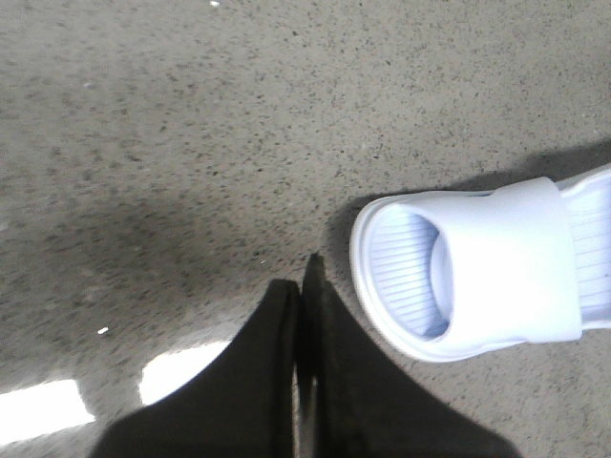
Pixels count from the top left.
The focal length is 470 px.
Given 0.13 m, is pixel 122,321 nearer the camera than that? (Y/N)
N.

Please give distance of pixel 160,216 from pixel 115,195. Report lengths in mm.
Roughly 25 mm.

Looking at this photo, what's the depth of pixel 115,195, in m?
About 0.242 m.

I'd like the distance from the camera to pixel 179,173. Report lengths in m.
0.254 m or so.

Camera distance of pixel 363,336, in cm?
That's 8.7 cm.

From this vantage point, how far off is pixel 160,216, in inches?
It's about 9.8 in away.

